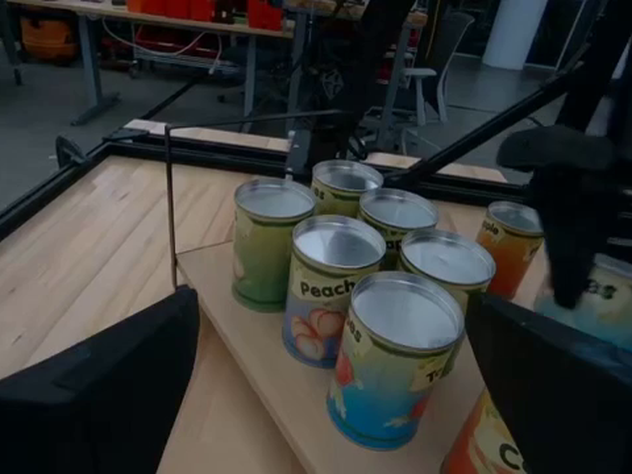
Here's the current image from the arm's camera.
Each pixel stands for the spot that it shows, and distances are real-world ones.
The distance of pixel 327,306 from pixel 240,148 is about 20.7 inches.
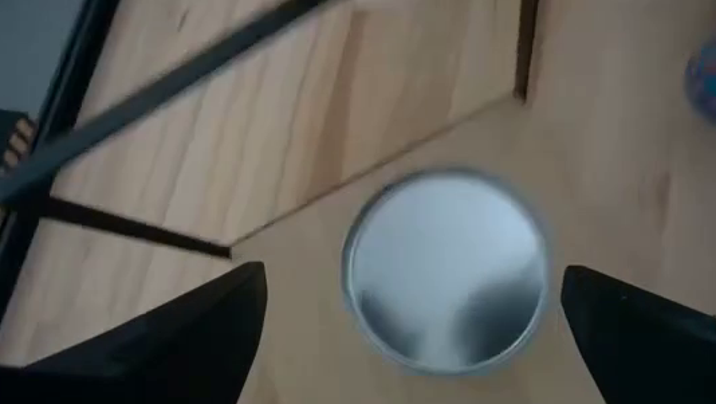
The distance of pixel 311,321 from pixel 337,263 is about 1.6 inches.
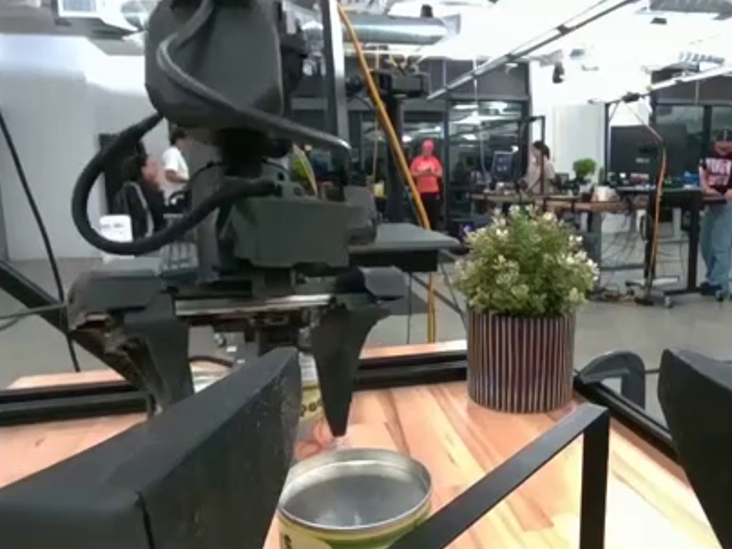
The distance of pixel 73,133 from pixel 220,67 is about 212.7 inches.
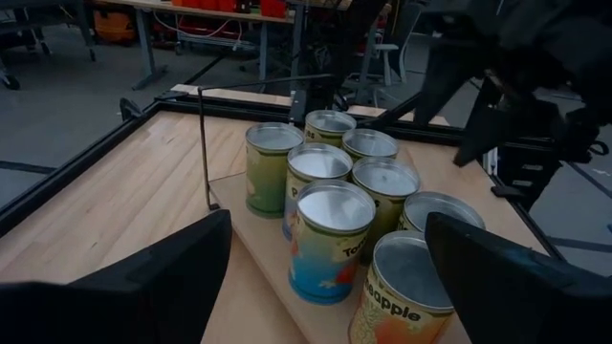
The distance of pixel 303,196 from pixel 82,145 is about 99.0 inches.
